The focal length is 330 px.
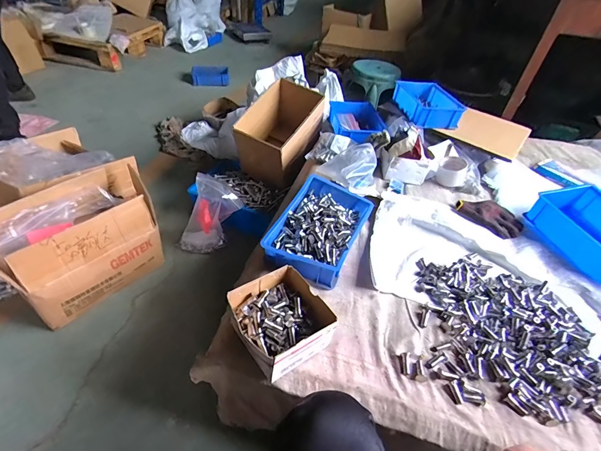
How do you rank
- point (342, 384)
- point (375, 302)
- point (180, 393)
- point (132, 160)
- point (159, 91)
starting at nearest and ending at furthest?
point (342, 384)
point (375, 302)
point (180, 393)
point (132, 160)
point (159, 91)

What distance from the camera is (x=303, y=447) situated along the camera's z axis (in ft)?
1.191

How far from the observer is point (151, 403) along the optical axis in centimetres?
75.2

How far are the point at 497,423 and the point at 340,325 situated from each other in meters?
0.288

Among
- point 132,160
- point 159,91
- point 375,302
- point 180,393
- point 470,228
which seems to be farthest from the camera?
point 159,91

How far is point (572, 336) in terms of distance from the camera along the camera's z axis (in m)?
0.624

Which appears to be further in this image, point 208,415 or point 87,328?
point 87,328

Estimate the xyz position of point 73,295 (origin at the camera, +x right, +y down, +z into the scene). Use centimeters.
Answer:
(-60.2, 18.5, 86.3)

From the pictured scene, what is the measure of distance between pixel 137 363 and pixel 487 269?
2.876 feet

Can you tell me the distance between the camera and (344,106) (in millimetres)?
1347

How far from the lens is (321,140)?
42.87 inches

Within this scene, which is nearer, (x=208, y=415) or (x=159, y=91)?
(x=208, y=415)

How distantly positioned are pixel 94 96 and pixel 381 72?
6.063 ft

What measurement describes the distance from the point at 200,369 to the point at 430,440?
1.308ft

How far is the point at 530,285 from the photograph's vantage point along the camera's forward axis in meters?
0.736

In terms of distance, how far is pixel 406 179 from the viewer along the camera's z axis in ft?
3.326

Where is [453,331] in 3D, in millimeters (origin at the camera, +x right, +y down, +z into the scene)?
(299, 207, 638)

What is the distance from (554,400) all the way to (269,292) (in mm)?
519

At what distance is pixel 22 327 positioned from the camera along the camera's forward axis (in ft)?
2.923

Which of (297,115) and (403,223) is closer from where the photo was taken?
(403,223)

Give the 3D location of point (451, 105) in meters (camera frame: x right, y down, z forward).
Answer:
(0.540, -0.429, 1.163)

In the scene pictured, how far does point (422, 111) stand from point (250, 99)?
0.879 metres

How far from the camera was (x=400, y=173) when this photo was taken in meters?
1.006
